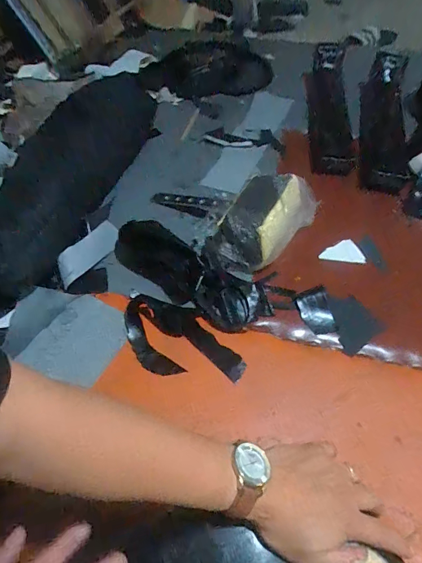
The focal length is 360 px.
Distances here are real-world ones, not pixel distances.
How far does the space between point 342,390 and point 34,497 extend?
46.1 centimetres

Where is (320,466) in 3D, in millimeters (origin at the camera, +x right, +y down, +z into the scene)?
(112, 188, 366)

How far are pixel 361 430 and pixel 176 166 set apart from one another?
2.966 feet

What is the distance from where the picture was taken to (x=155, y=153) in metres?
1.075

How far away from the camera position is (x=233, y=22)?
1660 mm

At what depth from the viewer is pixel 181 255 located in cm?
67.2

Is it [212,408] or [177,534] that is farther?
[212,408]

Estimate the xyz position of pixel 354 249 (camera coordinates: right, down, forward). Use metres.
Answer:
(0.295, -0.066, 0.743)

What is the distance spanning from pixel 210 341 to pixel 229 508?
0.307 meters

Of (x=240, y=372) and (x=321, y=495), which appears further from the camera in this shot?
(x=240, y=372)

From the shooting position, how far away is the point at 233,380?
0.568m

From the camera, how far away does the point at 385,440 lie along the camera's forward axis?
50.8 centimetres

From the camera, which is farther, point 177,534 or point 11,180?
point 11,180

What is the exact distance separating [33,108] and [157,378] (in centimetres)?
106.1

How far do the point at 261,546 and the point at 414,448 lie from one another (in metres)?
0.285

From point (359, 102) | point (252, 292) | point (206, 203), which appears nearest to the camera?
point (252, 292)

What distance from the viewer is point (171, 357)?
588mm

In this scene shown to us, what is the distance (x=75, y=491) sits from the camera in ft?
0.870

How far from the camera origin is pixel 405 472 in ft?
1.588

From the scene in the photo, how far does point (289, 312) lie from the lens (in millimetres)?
648

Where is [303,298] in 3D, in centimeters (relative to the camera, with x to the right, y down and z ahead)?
(16.8, 3.1, 65.7)

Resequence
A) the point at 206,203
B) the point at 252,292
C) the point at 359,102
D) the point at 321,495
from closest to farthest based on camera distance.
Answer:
the point at 321,495
the point at 252,292
the point at 206,203
the point at 359,102

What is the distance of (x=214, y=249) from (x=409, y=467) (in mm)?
458
